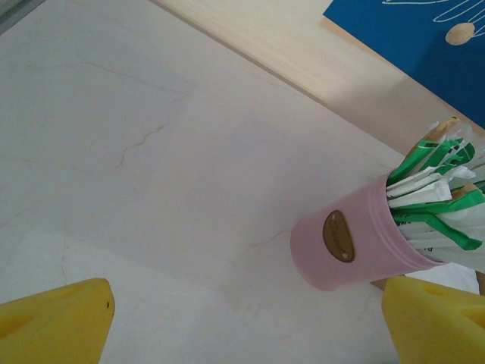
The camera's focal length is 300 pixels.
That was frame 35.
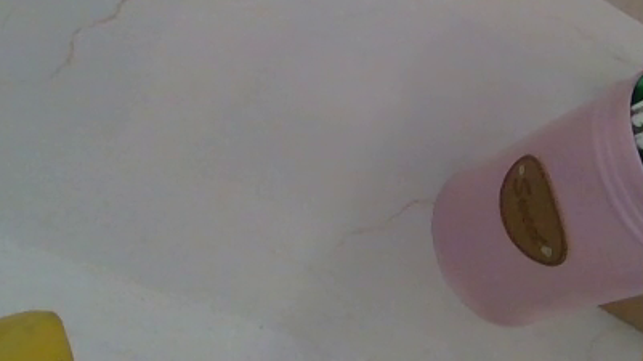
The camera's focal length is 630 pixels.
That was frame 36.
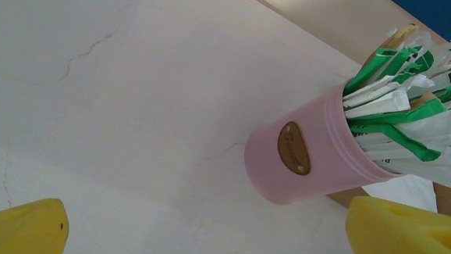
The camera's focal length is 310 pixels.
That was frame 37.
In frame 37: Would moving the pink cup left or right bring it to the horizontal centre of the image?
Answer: left
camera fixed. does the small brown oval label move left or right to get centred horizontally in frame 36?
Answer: left
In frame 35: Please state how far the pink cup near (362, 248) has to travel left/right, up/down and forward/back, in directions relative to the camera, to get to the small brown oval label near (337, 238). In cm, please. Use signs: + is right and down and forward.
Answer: [-1.8, -0.6, +2.4]
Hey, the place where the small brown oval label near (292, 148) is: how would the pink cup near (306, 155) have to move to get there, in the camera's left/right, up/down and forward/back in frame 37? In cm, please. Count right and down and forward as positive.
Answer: [-1.0, -0.6, +1.4]
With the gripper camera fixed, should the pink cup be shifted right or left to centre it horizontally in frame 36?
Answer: left
